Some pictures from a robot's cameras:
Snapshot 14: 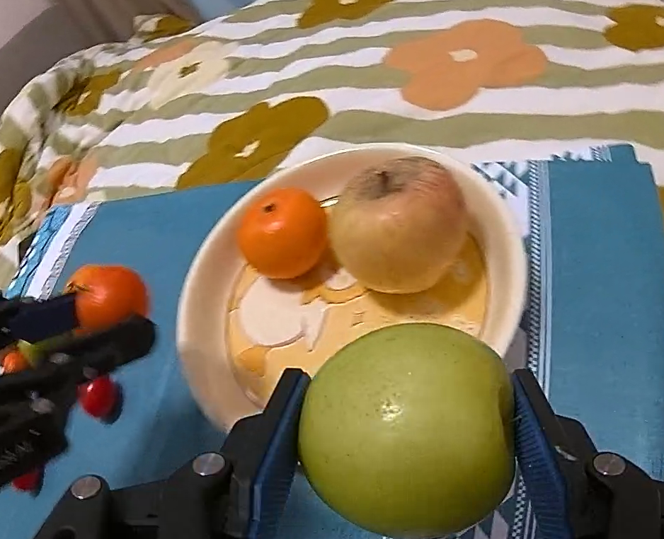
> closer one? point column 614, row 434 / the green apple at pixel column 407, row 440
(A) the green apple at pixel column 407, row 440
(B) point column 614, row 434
(A) the green apple at pixel column 407, row 440
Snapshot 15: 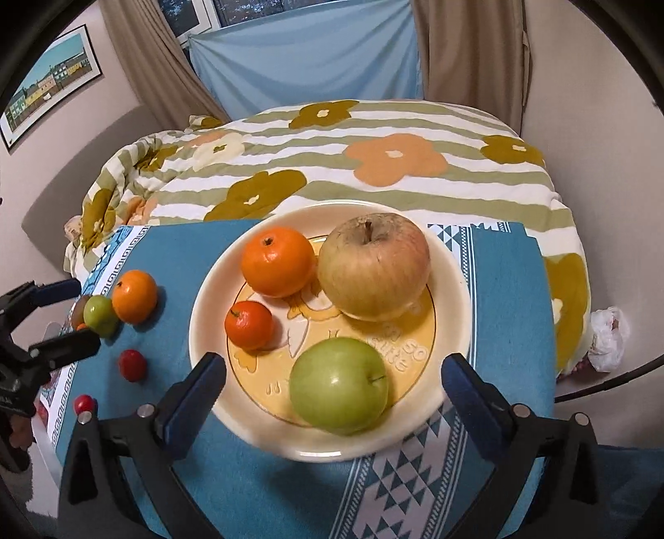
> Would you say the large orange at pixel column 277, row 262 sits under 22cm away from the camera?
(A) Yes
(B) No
(A) Yes
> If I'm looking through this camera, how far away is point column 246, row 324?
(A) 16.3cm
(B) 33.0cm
(A) 16.3cm
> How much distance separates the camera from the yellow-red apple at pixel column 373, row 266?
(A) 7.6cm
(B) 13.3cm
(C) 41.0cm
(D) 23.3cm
(B) 13.3cm
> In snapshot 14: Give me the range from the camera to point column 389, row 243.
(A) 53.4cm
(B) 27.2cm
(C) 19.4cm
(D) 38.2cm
(C) 19.4cm
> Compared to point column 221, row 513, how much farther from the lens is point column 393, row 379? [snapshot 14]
2.6cm
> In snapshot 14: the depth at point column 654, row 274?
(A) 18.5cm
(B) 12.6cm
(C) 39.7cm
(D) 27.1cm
(A) 18.5cm
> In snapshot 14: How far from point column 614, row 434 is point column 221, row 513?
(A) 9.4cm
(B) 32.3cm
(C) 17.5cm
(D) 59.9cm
(C) 17.5cm
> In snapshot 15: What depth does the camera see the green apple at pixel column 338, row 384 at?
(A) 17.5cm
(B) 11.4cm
(B) 11.4cm
